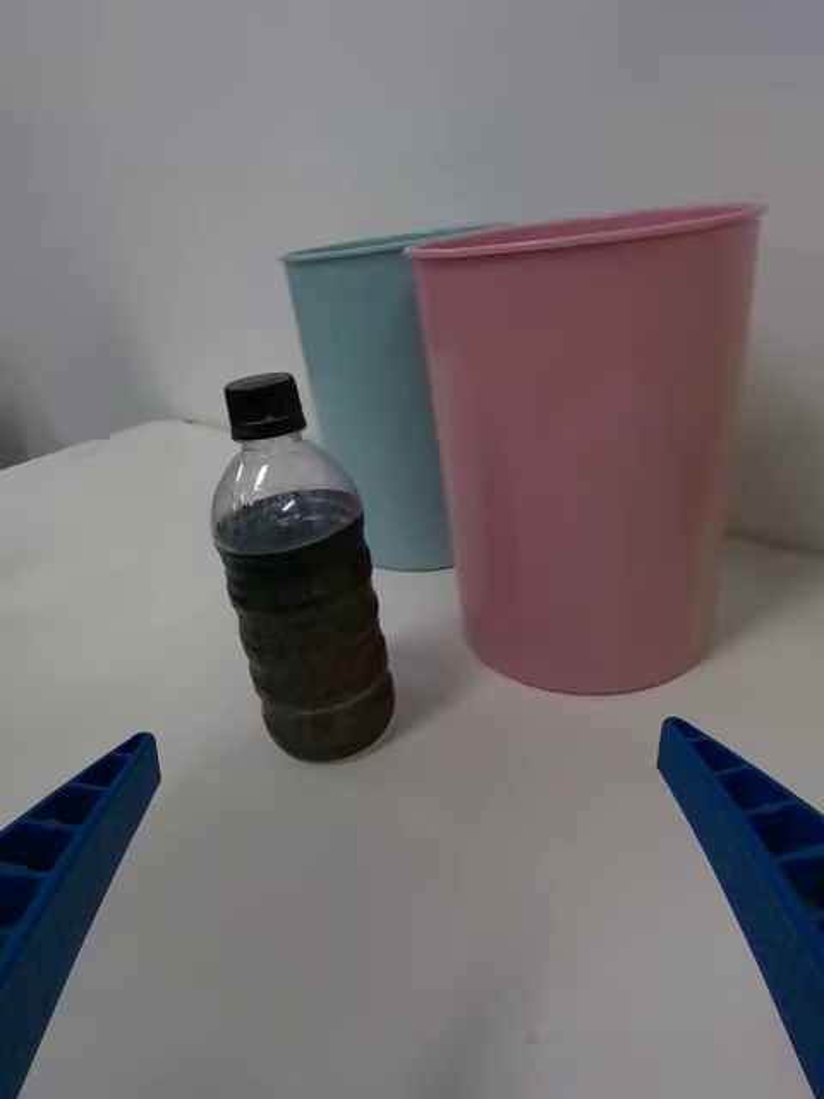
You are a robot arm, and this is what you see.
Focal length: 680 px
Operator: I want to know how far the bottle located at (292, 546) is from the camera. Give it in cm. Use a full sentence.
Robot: From the viewpoint of this photo, the bottle located at (292, 546) is 28 centimeters away.
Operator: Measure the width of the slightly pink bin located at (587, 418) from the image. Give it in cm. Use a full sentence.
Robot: The slightly pink bin located at (587, 418) is roughly 14 centimeters across.
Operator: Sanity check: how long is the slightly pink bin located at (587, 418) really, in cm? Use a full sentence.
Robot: The estimated length of the slightly pink bin located at (587, 418) is 26 centimeters.
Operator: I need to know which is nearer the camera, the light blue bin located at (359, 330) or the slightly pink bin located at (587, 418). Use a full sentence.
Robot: Between the light blue bin located at (359, 330) and the slightly pink bin located at (587, 418), the one closer to the camera is the slightly pink bin.
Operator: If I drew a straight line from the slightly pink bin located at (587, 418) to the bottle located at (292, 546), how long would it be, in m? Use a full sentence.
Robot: The bottle located at (292, 546) lies at a distance from the slightly pink bin located at (587, 418) of about 0.13 meters.
